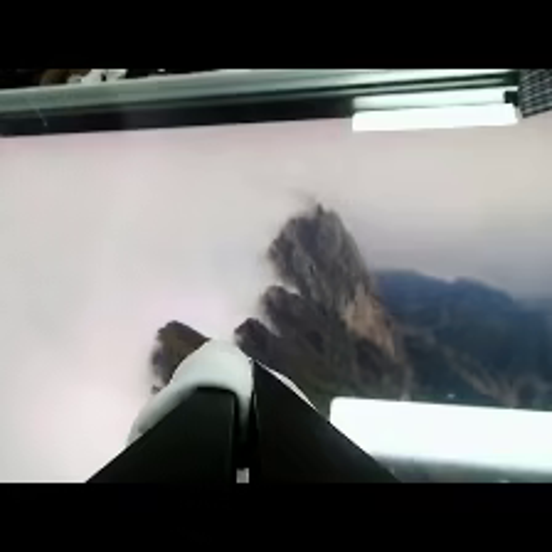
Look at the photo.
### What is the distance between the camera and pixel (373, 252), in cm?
66.4 cm

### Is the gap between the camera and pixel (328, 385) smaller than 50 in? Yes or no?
Yes

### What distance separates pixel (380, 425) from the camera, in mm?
564 mm

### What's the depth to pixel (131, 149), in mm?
830 mm

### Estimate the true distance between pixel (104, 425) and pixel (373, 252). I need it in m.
0.364 m

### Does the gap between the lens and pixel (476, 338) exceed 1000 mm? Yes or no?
No

